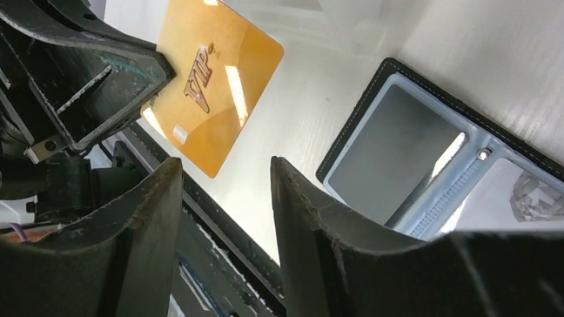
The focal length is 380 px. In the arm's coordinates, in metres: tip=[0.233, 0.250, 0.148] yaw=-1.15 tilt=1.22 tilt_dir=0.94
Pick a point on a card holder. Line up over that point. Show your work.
Card holder: at (426, 167)
Where the gripper would land: (403, 157)
Error right in the picture ≈ 0.014 m
Error up in the picture ≈ -0.005 m
Picture right, in the arm's axes = (cos(yaw), sin(yaw)) = (cos(-1.15), sin(-1.15)) = (0.408, -0.913)
Picture up, in the arm's axes = (-sin(yaw), cos(yaw)) = (0.913, 0.408)
Move = error right · picture right + error up · picture up = 0.014 · (0.408, -0.913) + (-0.005) · (0.913, 0.408) = (0.001, -0.015) m
Goal = tip + move = (0.233, 0.250) + (0.001, -0.015) = (0.234, 0.235) m
Length of the move = √(0.001² + (-0.015)²) = 0.015 m
Already lined up (within 0.02 m)? 0.015 < 0.02, so yes
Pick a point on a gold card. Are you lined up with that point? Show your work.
Gold card: at (224, 57)
Where the gripper would land: (403, 157)
Error right in the picture ≈ 0.000 m
Error up in the picture ≈ 0.043 m
Picture right, in the arm's axes = (cos(yaw), sin(yaw)) = (cos(-1.15), sin(-1.15)) = (0.408, -0.913)
Picture up, in the arm's axes = (-sin(yaw), cos(yaw)) = (0.913, 0.408)
Move = error right · picture right + error up · picture up = 0.000 · (0.408, -0.913) + 0.043 · (0.913, 0.408) = (0.039, 0.018) m
Goal = tip + move = (0.233, 0.250) + (0.039, 0.018) = (0.272, 0.268) m
Length of the move = √(0.039² + 0.018²) = 0.043 m
Lined up (within 0.02 m)? 0.043 ≥ 0.02, so no
